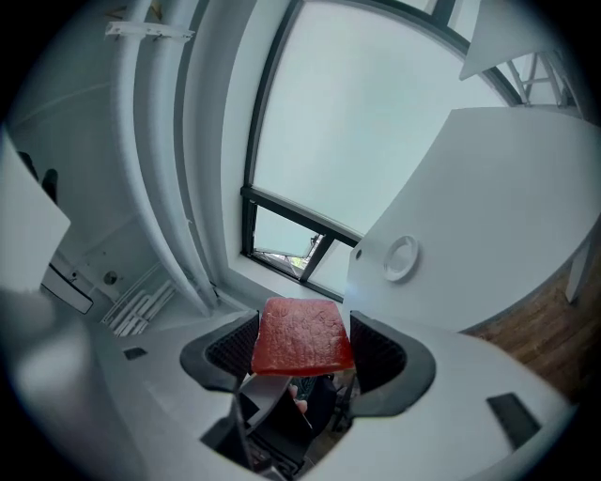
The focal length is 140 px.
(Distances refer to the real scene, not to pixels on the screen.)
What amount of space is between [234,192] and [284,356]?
124.1 centimetres

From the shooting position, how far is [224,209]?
3.517ft

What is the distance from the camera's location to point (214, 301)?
1917 mm

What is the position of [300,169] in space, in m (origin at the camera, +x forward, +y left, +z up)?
(0.991, 0.006, 0.529)

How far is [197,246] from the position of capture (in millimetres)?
1313

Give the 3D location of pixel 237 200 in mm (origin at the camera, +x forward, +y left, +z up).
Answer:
(1192, 575, 361)

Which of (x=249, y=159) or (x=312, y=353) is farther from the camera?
(x=249, y=159)

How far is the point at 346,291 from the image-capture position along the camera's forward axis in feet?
2.229

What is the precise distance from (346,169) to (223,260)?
159.4 centimetres

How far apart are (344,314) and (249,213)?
3.973 feet

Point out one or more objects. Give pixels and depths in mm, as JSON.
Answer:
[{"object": "plate", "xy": [401, 257], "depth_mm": 386}]

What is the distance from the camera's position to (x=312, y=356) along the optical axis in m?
0.079

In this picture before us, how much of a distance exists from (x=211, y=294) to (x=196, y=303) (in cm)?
26.2

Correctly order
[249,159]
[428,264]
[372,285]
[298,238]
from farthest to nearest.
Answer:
[298,238] → [249,159] → [372,285] → [428,264]

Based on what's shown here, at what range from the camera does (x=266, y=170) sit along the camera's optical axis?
42.48 inches

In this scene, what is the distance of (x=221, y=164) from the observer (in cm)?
78.6

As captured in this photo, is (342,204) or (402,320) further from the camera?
(342,204)

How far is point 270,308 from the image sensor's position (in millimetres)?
105
